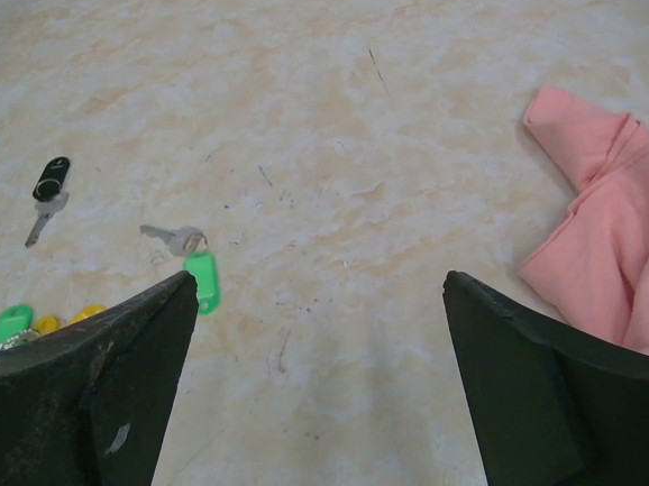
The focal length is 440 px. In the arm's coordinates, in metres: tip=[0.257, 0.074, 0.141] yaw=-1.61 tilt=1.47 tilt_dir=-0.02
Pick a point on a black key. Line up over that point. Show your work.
Black key: pixel (48, 188)
Where the gripper would land: (358, 381)
Offset right in the picture ~ -0.256 m
Offset up in the picture ~ 0.162 m
Picture right, in the arm's axes = (cos(yaw), sin(yaw)) = (cos(-1.61), sin(-1.61)) = (-0.039, -0.999)
Picture up, in the arm's axes = (-sin(yaw), cos(yaw)) = (0.999, -0.039)
Move = offset right * picture right + offset up * picture up = -0.256 * (-0.039, -0.999) + 0.162 * (0.999, -0.039) = (0.172, 0.249) m
New position = tip + move = (0.257, 0.074) + (0.172, 0.249) = (0.429, 0.323) m
Distance to move = sqrt(0.172**2 + 0.249**2) = 0.303 m
Lined up before moving (within 0.02 m)? 0.303 >= 0.02, so no
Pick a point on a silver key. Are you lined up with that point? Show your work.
Silver key: pixel (46, 210)
Where the gripper would land: (358, 381)
Offset right in the picture ~ -0.255 m
Offset up in the picture ~ 0.143 m
Picture right, in the arm's axes = (cos(yaw), sin(yaw)) = (cos(-1.61), sin(-1.61)) = (-0.039, -0.999)
Picture up, in the arm's axes = (-sin(yaw), cos(yaw)) = (0.999, -0.039)
Move = offset right * picture right + offset up * picture up = -0.255 * (-0.039, -0.999) + 0.143 * (0.999, -0.039) = (0.153, 0.249) m
New position = tip + move = (0.257, 0.074) + (0.153, 0.249) = (0.410, 0.323) m
Distance to move = sqrt(0.153**2 + 0.249**2) = 0.292 m
Lined up (within 0.02 m)? 0.292 >= 0.02, so no
